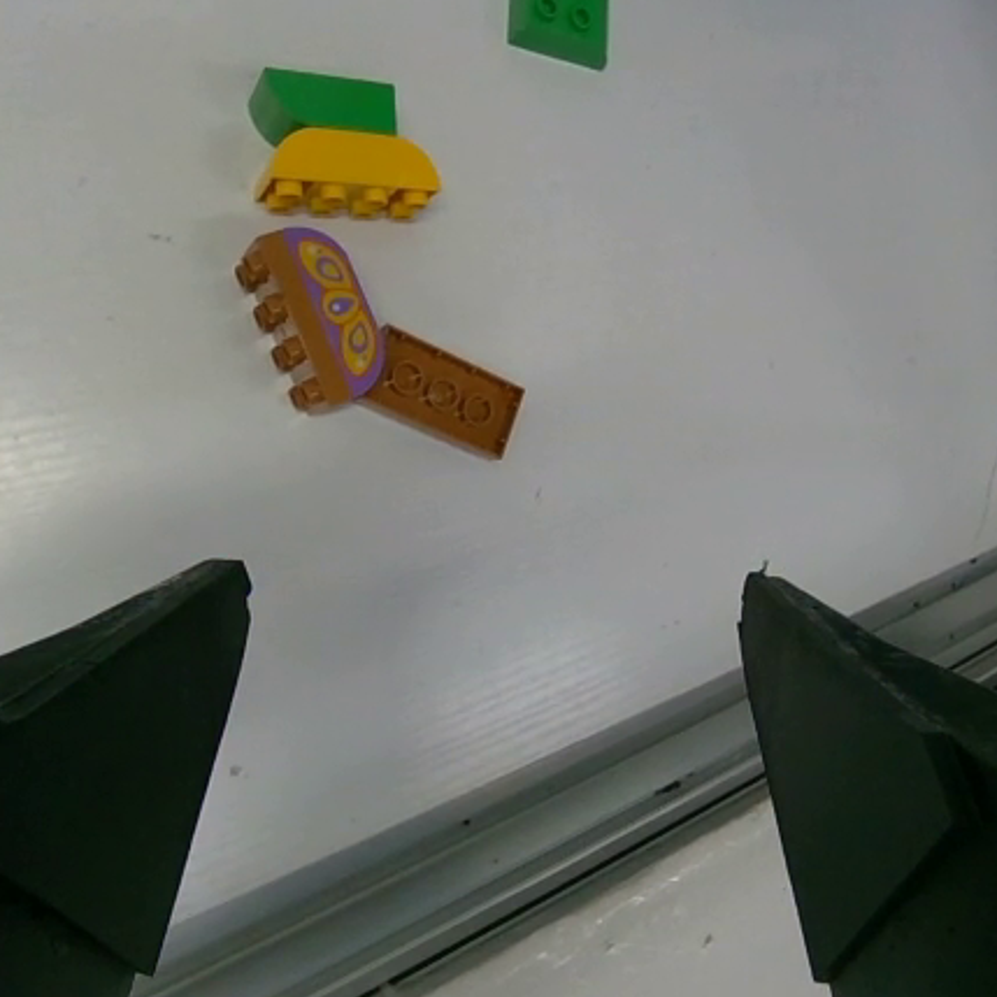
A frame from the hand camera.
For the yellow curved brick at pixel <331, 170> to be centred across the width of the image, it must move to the right.
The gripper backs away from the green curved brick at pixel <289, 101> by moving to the right.
